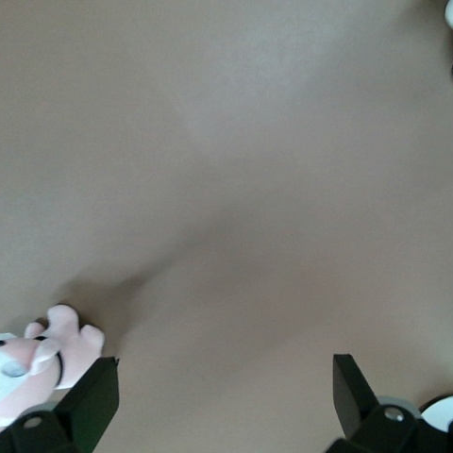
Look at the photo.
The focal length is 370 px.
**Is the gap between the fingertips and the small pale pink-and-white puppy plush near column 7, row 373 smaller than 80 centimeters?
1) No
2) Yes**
2

